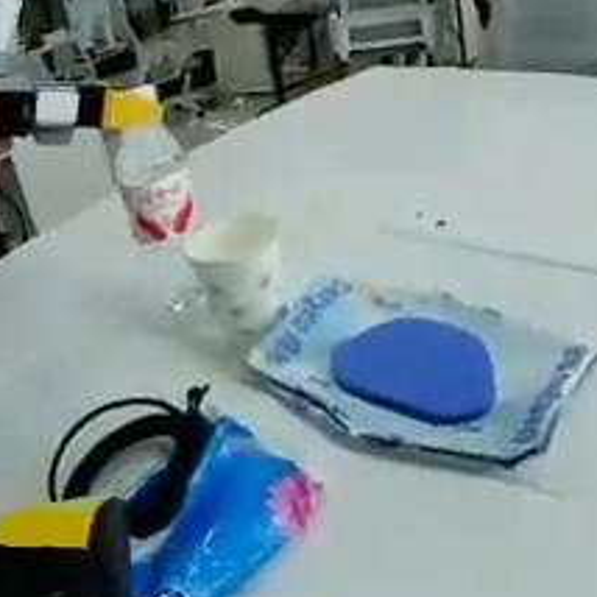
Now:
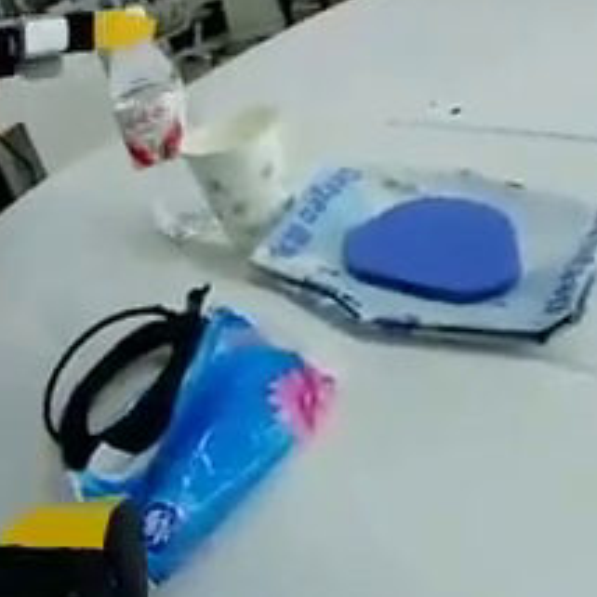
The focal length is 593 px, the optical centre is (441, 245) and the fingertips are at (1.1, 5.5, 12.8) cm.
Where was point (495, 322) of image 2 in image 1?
[470, 446]
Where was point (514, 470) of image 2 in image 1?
[484, 580]
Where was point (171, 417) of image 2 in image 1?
[178, 512]
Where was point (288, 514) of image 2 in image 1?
out of view
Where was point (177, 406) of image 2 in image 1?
[184, 505]
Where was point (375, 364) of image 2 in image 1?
[362, 475]
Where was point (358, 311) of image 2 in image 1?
[346, 423]
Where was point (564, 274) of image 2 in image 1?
[534, 407]
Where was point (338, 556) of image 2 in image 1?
out of view
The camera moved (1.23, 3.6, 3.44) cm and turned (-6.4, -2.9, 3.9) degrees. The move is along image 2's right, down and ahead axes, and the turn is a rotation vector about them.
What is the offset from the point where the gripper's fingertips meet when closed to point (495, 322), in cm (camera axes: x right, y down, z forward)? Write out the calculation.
In image 1: (470, 446)
Lens distortion: too large to triangulate
Depth: about 28.7 cm
Right of the camera = (x - centre x) * depth / focal length = (495 - 441) * 28.7 / 593 = 2.6 cm
Down from the camera = (y - centre y) * depth / focal length = (322 - 245) * 28.7 / 593 = 3.7 cm
Offset = (right, down, depth) - fingertips = (2.6, 3.7, 28.7) - (1.1, 5.5, 12.8) = (1.5, -1.8, 15.9) cm
Between the fingers? no
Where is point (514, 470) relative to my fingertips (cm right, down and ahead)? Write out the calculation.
In image 1: (484, 580)
Lens distortion: too large to triangulate
Depth: about 23.1 cm
Right of the camera: about 3.0 cm
Down from the camera: about 9.3 cm
Offset = (right, down, depth) - fingertips = (3.0, 9.3, 23.1) - (1.1, 5.5, 12.8) = (1.9, 3.8, 10.3) cm
Between the fingers? no
